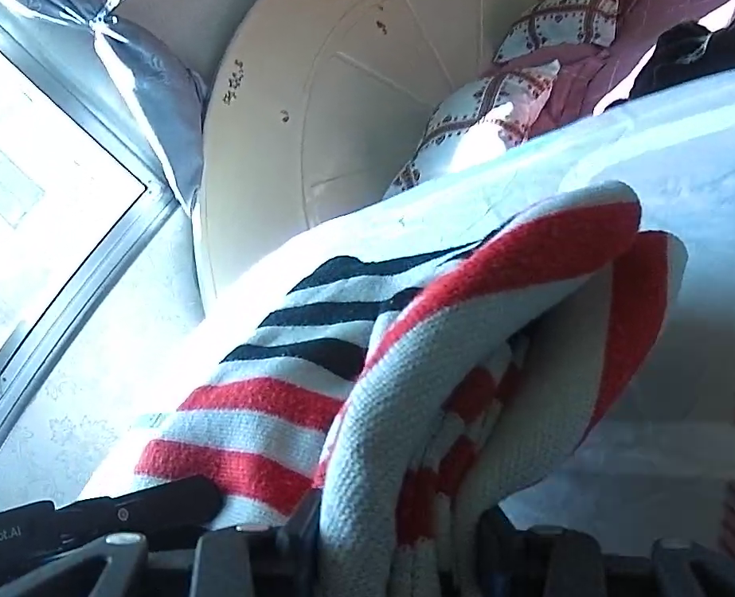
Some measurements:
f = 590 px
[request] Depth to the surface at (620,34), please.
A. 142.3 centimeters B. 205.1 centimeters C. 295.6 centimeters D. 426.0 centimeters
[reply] A
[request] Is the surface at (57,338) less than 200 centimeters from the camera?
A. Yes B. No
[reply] A
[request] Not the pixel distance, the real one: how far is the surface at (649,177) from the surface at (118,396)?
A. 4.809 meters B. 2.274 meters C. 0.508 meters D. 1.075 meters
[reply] D
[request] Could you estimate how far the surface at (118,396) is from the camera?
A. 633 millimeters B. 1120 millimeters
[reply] B
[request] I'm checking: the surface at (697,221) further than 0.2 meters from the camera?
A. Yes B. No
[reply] A
